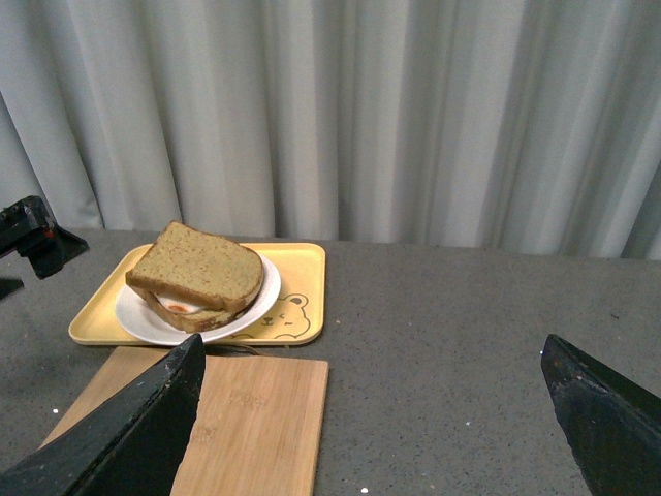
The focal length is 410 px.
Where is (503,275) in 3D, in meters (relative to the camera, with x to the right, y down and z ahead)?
(0.261, 0.034, 0.622)

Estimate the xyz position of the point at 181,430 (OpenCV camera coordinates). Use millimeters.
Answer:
(-32, 38, 87)

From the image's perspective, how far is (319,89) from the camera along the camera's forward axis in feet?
1.954

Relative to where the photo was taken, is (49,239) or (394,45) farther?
(394,45)

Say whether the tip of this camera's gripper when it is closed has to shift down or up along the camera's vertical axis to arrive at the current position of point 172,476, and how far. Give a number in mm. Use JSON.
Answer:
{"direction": "down", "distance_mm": 24}

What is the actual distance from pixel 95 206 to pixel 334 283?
47.2 cm

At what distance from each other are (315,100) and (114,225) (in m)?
0.442

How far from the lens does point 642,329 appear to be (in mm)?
515

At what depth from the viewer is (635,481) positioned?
0.241 feet

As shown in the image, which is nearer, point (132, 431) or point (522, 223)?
point (132, 431)

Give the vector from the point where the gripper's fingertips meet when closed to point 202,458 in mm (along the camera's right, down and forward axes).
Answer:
(-116, 151, 245)

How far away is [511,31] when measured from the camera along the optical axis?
0.531 meters

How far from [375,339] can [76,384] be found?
0.336 meters

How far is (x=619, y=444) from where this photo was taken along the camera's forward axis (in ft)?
0.251

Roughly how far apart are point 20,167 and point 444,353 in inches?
29.06

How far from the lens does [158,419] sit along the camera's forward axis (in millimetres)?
78

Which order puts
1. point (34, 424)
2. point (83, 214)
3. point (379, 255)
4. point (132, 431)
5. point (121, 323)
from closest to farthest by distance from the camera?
point (132, 431) < point (34, 424) < point (121, 323) < point (379, 255) < point (83, 214)

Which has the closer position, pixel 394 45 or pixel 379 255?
pixel 394 45

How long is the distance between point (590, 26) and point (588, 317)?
0.378m

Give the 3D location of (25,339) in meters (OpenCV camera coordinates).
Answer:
(-0.379, 0.107, 0.505)

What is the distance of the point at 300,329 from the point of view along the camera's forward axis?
1.670ft

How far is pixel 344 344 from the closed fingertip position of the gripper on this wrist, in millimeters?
400

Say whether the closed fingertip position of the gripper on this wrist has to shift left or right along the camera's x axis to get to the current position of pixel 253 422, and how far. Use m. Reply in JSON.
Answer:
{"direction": "left", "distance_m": 0.078}

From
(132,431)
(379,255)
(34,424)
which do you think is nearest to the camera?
(132,431)

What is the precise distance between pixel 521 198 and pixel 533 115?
0.442ft

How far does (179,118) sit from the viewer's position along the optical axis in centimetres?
64.3

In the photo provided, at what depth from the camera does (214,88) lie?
58.5 centimetres
